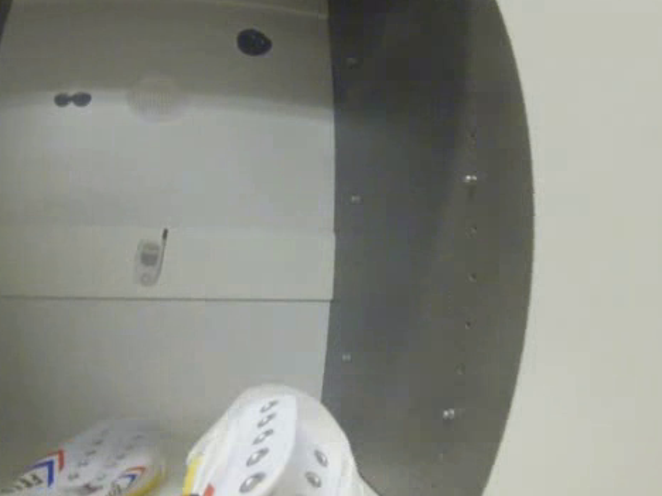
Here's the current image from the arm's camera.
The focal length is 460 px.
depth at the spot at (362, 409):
37.0 cm
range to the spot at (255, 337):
42.6 cm
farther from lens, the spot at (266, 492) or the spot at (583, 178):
the spot at (583, 178)
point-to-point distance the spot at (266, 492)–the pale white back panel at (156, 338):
29.5 cm
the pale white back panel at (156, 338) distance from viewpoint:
39.0 cm
